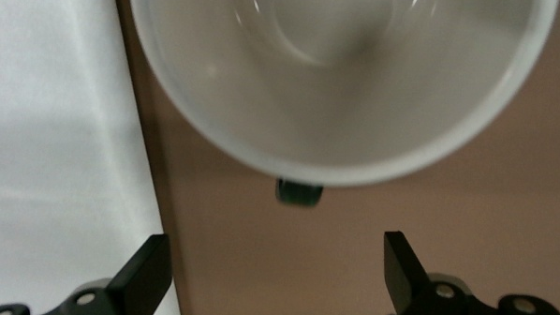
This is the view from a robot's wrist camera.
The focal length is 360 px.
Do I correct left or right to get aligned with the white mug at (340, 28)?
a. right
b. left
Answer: a
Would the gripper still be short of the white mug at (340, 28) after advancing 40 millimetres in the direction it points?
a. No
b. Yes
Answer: a
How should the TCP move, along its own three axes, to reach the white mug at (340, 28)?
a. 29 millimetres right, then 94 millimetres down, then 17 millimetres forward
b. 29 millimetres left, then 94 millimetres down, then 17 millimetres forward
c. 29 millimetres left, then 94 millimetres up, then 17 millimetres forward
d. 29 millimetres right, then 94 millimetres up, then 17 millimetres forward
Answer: d
